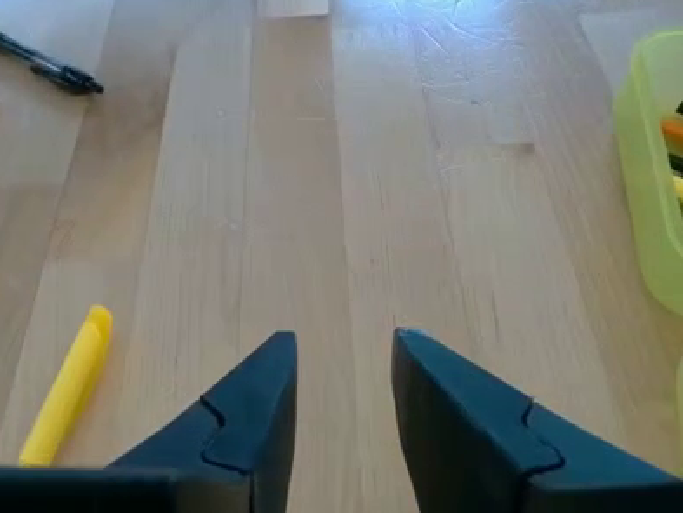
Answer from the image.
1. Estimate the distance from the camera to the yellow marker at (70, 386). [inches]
8.1 inches
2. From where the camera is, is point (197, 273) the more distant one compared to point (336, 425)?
Yes
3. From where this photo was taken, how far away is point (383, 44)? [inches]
13.2 inches
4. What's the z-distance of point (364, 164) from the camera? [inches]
11.2 inches
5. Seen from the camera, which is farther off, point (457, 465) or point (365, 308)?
Point (365, 308)
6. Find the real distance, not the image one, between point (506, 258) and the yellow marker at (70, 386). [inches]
7.4 inches
